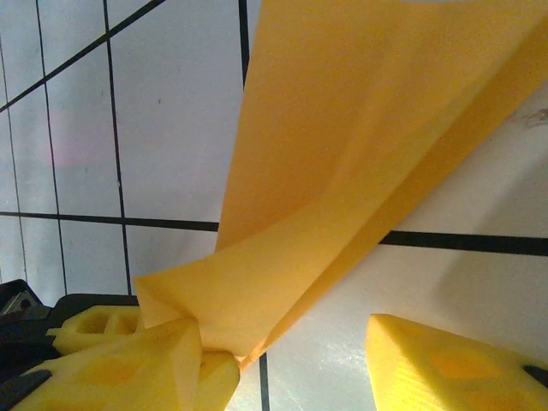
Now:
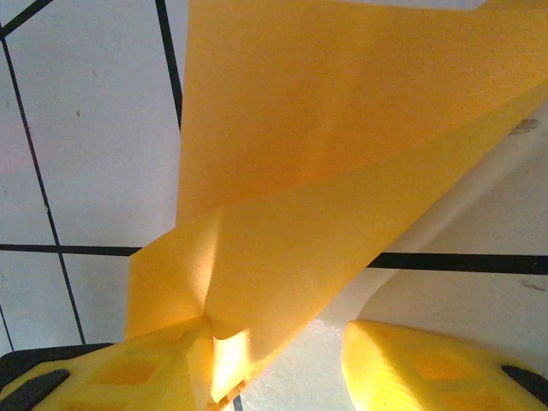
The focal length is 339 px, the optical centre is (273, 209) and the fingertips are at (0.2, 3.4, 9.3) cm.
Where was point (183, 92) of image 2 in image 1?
[245, 91]
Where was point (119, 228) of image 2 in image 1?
[178, 204]
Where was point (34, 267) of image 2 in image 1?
[99, 237]
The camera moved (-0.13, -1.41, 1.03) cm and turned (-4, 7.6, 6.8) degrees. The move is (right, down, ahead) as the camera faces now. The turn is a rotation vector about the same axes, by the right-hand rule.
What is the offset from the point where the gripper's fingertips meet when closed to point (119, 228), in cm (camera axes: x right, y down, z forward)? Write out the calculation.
Same point in image 1: (178, 204)
Lens distortion: small
Without the rotation = (178, 204) rotated by (4, -7.6, -6.8) degrees = (126, 194)
Shift in y = 194 − 228 = -34 px
Pixels from centre = 194 − 209 = -15 px
Depth = (focal length × move down − pixels from centre × move ahead) ÷ shift = (339 × (-1.41) − (-15) × 1.03) ÷ (-34) = (-477.99 − (-15.45)) ÷ (-34) = -462.54 ÷ (-34) = 13.6 cm
Right of the camera = (x − centre x) × depth ÷ focal length = (119 − 273) × 13.6 ÷ 339 = -6.2 cm
Down from the camera = (y − centre y) × depth ÷ focal length = (228 − 209) × 13.6 ÷ 339 = 0.8 cm
Offset = (right, down, depth) − fingertips = (-6.2, 0.8, 13.6) − (0.2, 3.4, 9.3) = (-6.4, -2.6, 4.3) cm
Would closing now pinch that exact spot? no
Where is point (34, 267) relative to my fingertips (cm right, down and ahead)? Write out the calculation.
Same point in image 1: (99, 237)
Lens distortion: small
Without the rotation = (99, 237) rotated by (4, -7.6, -6.8) degrees = (43, 239)
Shift in y = 239 − 267 = -28 px
Pixels from centre = 239 − 209 = 30 px
Depth = (focal length × move down − pixels from centre × move ahead) ÷ shift = (339 × (-1.41) − 30 × 1.03) ÷ (-28) = (-477.99 − 30.9) ÷ (-28) = -508.89 ÷ (-28) = 18.2 cm
Right of the camera ≈ -13.0 cm
Down from the camera ≈ 3.2 cm
Offset = (right, down, depth) − fingertips = (-13.0, 3.2, 18.2) − (0.2, 3.4, 9.3) = (-13.2, -0.2, 8.9) cm
Would closing now pinch that exact spot? no
